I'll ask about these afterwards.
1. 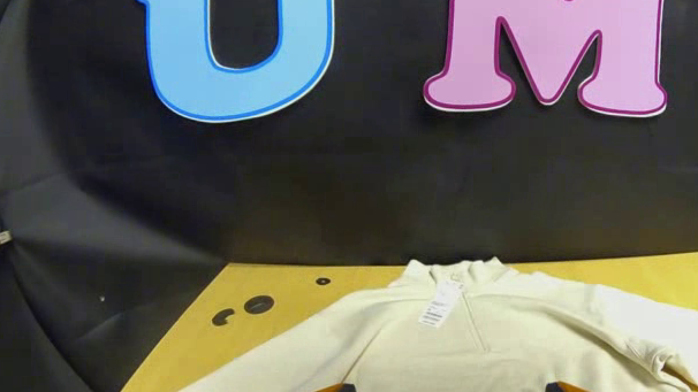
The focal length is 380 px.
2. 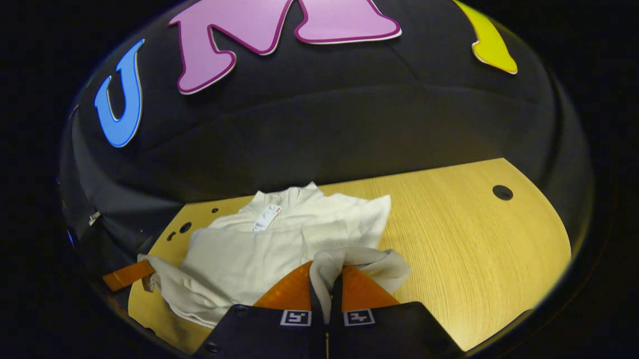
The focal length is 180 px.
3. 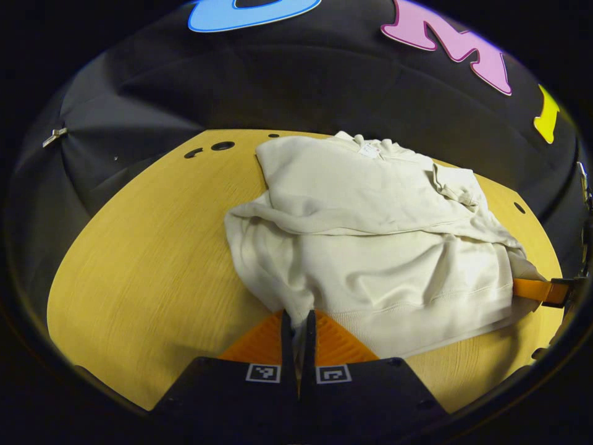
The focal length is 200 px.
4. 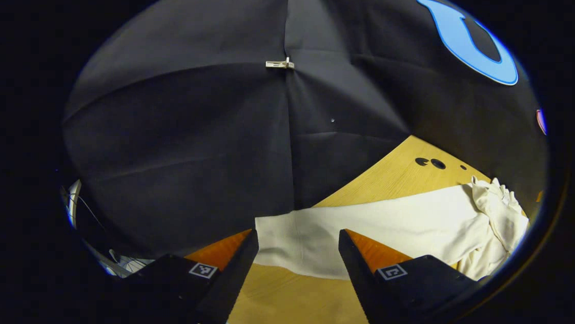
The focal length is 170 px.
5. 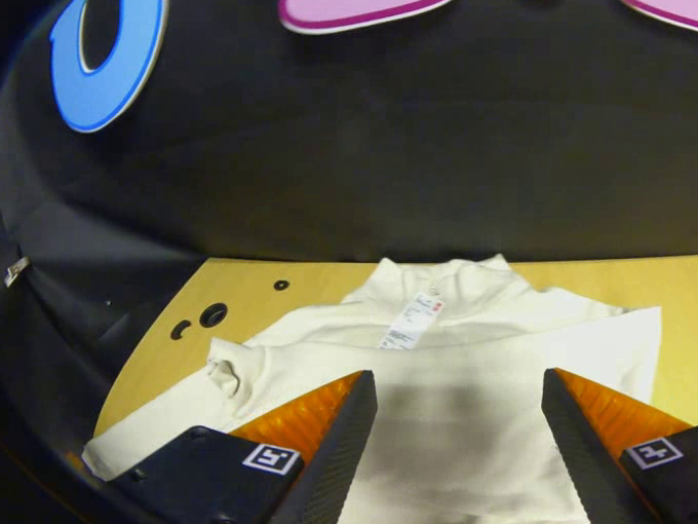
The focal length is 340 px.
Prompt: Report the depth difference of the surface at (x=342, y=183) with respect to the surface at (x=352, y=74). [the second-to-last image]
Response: 0.196 m

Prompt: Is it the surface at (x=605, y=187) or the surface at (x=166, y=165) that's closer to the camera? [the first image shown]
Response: the surface at (x=605, y=187)

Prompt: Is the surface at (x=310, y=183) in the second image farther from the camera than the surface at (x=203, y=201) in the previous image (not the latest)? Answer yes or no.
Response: no

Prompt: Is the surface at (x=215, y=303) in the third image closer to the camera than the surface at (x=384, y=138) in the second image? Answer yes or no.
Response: yes

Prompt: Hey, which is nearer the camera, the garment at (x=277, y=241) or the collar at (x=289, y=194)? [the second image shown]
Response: the garment

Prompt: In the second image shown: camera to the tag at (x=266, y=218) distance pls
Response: 0.369 m

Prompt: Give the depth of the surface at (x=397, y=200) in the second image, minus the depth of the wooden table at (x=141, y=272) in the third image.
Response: 0.164 m

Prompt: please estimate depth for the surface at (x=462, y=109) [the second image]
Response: 0.242 m

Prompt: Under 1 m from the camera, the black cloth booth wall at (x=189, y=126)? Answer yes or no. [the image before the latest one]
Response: yes

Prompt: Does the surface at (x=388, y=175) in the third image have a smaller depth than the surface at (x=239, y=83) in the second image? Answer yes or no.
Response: no

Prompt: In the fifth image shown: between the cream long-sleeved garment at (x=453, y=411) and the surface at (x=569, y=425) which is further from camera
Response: the cream long-sleeved garment at (x=453, y=411)

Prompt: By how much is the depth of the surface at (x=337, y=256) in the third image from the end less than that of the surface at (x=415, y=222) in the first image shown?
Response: 0.397 m

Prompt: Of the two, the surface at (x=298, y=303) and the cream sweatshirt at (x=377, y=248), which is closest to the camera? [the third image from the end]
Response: the surface at (x=298, y=303)

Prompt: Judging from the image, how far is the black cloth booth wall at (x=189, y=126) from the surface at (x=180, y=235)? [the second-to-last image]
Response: 0.514 m

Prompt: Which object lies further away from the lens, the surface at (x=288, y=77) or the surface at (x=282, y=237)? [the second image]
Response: the surface at (x=282, y=237)

